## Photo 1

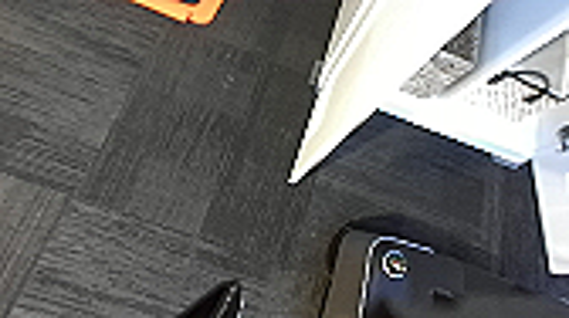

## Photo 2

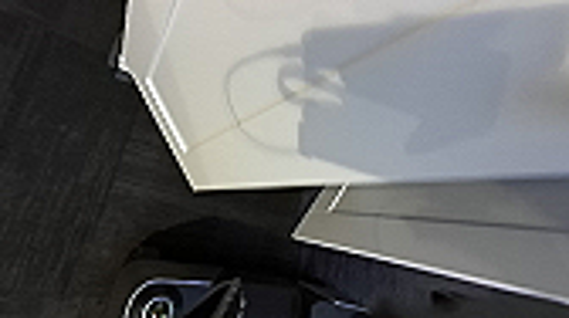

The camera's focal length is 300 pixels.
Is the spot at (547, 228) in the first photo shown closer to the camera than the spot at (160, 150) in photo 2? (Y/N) N
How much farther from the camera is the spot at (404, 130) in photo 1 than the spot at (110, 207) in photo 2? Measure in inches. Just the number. 10.5
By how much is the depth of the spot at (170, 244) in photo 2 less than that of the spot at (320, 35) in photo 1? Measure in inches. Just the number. 9.2
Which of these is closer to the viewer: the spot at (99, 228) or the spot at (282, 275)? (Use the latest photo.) spot at (99, 228)
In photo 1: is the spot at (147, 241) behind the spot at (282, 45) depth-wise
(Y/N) N
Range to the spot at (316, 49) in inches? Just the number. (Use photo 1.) 42.7
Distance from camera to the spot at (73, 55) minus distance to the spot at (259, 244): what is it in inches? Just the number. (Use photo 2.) -8.7
